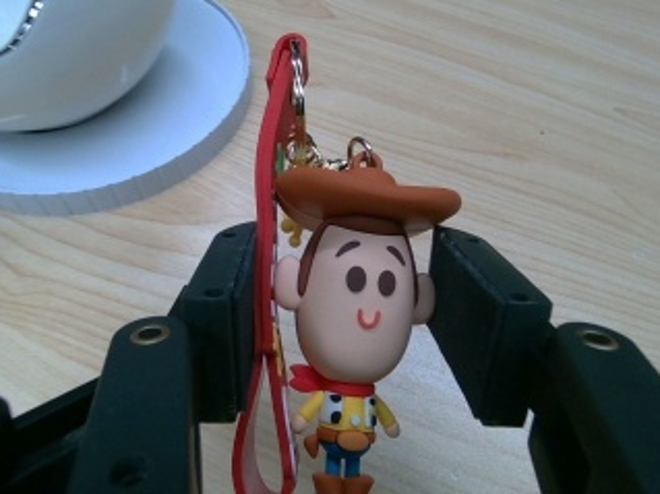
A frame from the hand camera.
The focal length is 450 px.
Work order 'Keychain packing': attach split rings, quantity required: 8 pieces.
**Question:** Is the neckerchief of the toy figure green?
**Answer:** No, the neckerchief is red.

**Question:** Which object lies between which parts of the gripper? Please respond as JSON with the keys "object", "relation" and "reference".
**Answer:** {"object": "cowboy figure keychain", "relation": "between", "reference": "dark gripper jaws"}

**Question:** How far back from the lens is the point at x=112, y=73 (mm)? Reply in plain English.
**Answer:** Approximately 171 millimetres.

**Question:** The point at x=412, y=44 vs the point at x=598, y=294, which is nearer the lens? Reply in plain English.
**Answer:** That's the point at x=598, y=294.

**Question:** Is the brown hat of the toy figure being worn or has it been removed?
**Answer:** Worn on the head

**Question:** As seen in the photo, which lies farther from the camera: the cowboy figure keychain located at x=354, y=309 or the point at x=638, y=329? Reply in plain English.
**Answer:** The point at x=638, y=329 is deeper.

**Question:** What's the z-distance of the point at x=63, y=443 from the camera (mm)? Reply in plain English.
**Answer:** Maybe 64 millimetres.

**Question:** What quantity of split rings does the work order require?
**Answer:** The work order requires 8 pieces.

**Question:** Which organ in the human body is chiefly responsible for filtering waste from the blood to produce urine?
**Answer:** The kidney is the organ that filters waste from the blood to produce urine.

